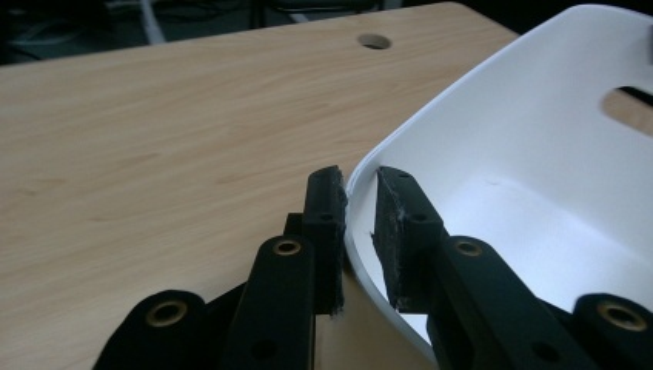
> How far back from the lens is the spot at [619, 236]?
249 mm.
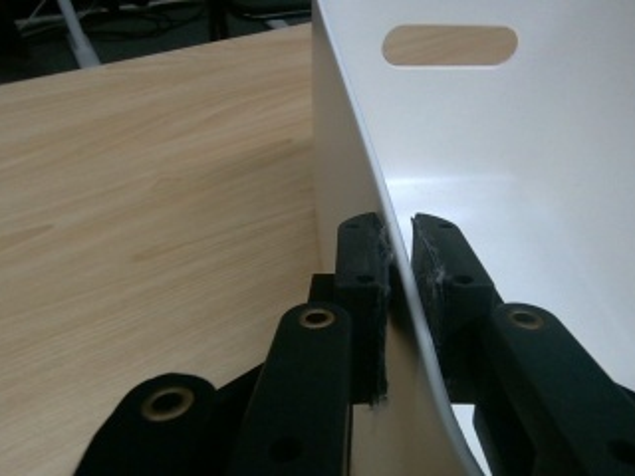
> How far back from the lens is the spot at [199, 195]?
307 mm.
